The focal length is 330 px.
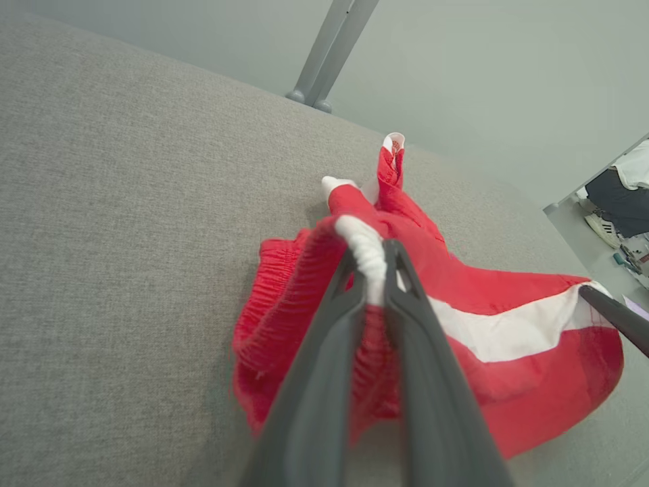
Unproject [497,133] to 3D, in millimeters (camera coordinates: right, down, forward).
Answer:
(473, -301, 841)

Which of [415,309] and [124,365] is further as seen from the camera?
[124,365]

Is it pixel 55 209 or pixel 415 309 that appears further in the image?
pixel 55 209

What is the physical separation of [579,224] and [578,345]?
7.242ft

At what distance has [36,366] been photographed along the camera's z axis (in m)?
0.153

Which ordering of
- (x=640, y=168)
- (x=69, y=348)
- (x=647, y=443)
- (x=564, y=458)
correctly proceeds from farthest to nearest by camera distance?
(x=640, y=168), (x=647, y=443), (x=564, y=458), (x=69, y=348)

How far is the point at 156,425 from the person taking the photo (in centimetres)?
16.1

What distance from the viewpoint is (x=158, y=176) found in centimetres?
23.5

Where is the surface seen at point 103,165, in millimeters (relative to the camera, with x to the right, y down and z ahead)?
(-142, -51, 222)

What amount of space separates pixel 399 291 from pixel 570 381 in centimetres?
23.9

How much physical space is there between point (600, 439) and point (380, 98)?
698mm

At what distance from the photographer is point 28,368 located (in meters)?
0.152

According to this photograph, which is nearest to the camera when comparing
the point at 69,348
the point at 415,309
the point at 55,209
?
the point at 415,309

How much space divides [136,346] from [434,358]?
0.161 m

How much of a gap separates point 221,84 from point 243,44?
1.024 ft

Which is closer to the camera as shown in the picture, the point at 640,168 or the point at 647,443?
the point at 647,443

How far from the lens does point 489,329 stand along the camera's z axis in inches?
9.18

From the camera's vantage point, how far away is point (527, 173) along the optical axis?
982 mm

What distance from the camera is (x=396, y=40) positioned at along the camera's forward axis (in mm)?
629

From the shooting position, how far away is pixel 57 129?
223 mm

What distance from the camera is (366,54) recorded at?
0.646 metres

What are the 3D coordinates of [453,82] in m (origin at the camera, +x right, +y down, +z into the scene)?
(0.296, -0.370, 0.711)

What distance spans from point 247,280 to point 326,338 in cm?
15.8
